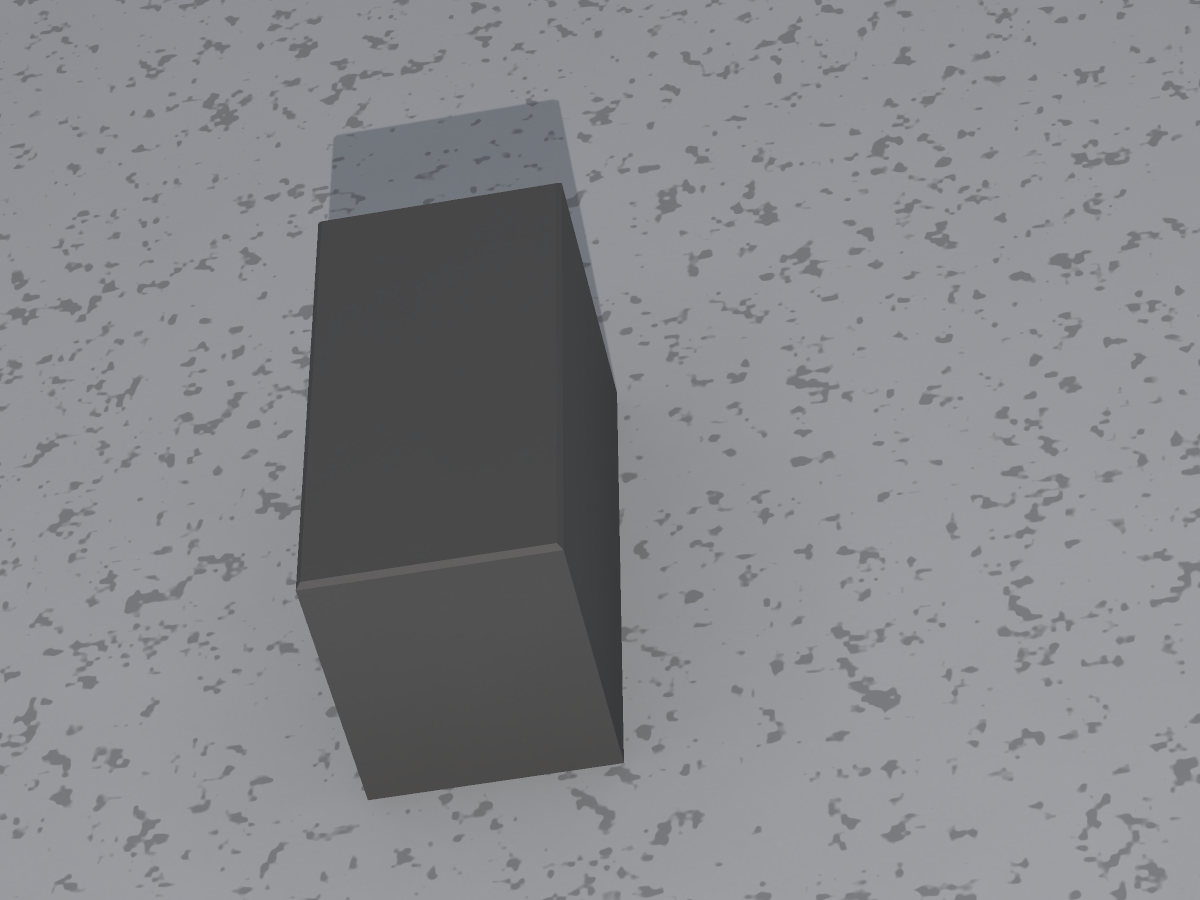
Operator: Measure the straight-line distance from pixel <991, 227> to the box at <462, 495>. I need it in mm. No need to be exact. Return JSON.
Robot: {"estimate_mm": 133}
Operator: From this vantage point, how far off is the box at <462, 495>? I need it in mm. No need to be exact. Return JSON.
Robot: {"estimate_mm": 622}
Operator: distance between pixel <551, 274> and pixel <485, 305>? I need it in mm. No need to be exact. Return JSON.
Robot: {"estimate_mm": 11}
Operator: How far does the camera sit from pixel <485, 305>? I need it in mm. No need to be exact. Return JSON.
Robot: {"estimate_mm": 652}
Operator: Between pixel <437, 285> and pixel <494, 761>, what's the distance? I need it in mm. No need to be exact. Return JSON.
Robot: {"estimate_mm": 74}
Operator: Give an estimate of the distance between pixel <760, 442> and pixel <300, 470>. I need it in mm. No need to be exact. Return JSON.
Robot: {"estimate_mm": 76}
